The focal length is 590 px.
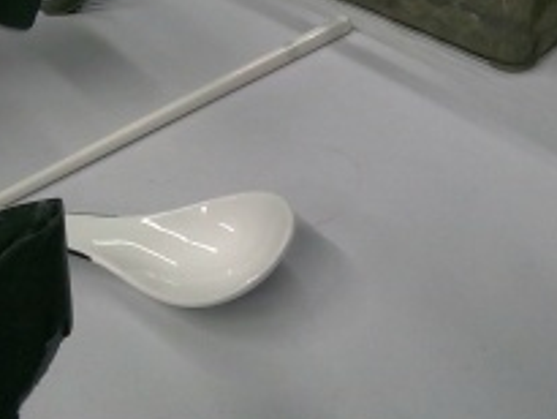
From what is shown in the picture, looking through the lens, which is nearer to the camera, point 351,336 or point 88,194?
point 351,336

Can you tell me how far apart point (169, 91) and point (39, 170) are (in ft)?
0.215

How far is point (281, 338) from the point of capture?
17.2 cm

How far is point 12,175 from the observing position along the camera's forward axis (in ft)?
0.813

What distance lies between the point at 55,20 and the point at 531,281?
0.292 metres

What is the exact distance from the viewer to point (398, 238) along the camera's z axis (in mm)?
187

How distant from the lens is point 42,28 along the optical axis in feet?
1.093

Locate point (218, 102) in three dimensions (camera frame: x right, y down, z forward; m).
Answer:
(-0.026, -0.047, 0.254)

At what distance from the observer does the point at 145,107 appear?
26.2 centimetres

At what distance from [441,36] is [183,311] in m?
0.156

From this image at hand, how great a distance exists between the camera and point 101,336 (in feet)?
0.607

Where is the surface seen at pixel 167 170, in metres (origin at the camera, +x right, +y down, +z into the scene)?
(-0.043, -0.016, 0.230)

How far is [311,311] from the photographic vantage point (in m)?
0.176

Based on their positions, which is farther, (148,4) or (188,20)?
(148,4)

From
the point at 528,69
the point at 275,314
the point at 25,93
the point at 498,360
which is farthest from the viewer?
the point at 25,93

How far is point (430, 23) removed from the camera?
0.812 feet

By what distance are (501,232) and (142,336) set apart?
0.373ft

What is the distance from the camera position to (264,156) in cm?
22.5

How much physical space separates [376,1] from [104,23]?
0.500ft

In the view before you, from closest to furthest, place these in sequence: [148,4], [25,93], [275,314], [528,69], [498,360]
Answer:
[498,360] → [275,314] → [528,69] → [25,93] → [148,4]

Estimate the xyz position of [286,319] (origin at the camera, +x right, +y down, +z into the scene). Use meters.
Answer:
(0.002, 0.032, 0.176)

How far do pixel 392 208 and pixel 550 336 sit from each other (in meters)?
0.062

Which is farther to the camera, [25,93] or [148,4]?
[148,4]
